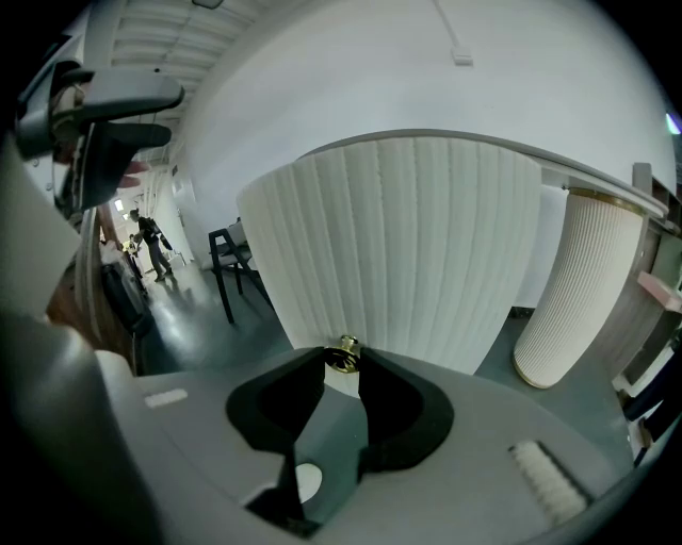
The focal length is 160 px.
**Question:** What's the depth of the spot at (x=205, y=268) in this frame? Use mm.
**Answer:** The camera is 810mm from the spot at (x=205, y=268).

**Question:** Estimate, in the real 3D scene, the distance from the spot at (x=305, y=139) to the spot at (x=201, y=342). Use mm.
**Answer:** My estimate is 1443mm.

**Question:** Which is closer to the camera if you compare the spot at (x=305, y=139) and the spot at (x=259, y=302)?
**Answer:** The spot at (x=305, y=139), by the look of it.

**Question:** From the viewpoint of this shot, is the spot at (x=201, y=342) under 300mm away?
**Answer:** No

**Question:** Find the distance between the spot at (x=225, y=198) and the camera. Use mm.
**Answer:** 1309mm from the camera.

